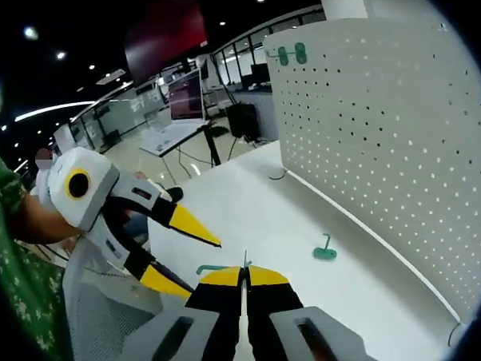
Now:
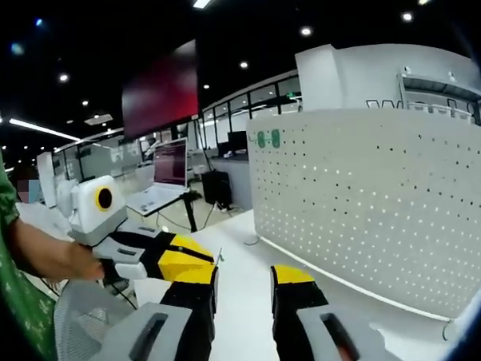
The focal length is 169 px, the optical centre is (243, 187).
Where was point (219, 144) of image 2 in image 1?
[242, 78]
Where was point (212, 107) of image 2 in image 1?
[232, 43]
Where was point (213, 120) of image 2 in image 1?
[235, 55]
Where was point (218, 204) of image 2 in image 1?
[245, 138]
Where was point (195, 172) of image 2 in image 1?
[220, 107]
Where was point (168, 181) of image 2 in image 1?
[186, 116]
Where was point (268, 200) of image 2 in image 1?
[296, 127]
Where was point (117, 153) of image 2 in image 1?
[138, 103]
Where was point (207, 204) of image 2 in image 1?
[233, 137]
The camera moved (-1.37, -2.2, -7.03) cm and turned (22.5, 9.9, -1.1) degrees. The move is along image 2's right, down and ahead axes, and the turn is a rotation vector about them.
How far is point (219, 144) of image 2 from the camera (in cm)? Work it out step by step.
In image 1: (242, 78)
Lens distortion: too large to triangulate
Depth ≈ 289.9 cm
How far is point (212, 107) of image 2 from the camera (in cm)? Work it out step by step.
In image 1: (232, 43)
Lens distortion: too large to triangulate
Depth ≈ 530.7 cm
